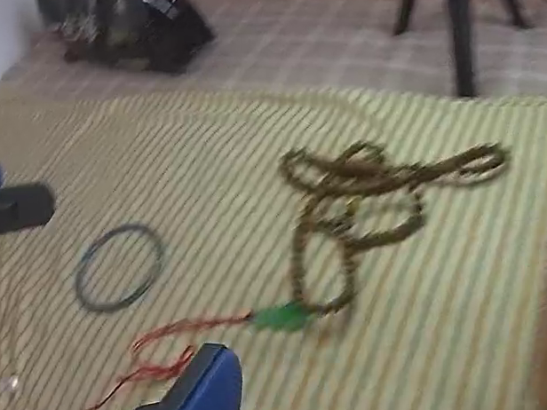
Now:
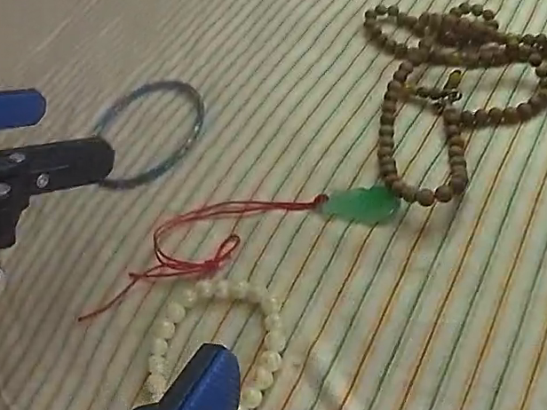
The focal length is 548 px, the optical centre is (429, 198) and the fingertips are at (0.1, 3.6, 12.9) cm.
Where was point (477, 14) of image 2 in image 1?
[369, 149]
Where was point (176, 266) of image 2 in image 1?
[151, 370]
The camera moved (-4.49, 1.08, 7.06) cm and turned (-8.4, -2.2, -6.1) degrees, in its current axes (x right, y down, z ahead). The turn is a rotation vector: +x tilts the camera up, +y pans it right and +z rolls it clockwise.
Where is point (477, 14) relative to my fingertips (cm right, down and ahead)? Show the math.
Same point in image 1: (369, 149)
Lens distortion: small
Corrected for the turn = (369, 149) rotated by (8.4, 2.2, 6.1) degrees = (399, 62)
Shift in x = 399 - 477 = -78 px
Pixels from centre = 399 - 429 = -30 px
Depth = (focal length * move right - pixels from centre * move ahead) / shift = (548 * (-4.49) - (-30) * 7.06) / (-78) = (-2460.52 - (-211.8)) / (-78) = -2248.72 / (-78) = 28.8 cm
Right of the camera ≈ 2.6 cm
Down from the camera ≈ -10.1 cm
Offset = (right, down, depth) - fingertips = (2.6, -10.1, 28.8) - (0.1, 3.6, 12.9) = (2.5, -13.7, 15.9) cm
Would the fingertips close on that exact spot? no
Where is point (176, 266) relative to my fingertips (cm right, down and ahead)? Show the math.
Same point in image 1: (151, 370)
Lens distortion: too large to triangulate
Depth by eye ≈ 20.1 cm
Right of the camera ≈ -10.1 cm
Down from the camera ≈ 2.7 cm
Offset = (right, down, depth) - fingertips = (-10.1, 2.7, 20.1) - (0.1, 3.6, 12.9) = (-10.2, -0.9, 7.2) cm
Would the fingertips close on that exact spot? no
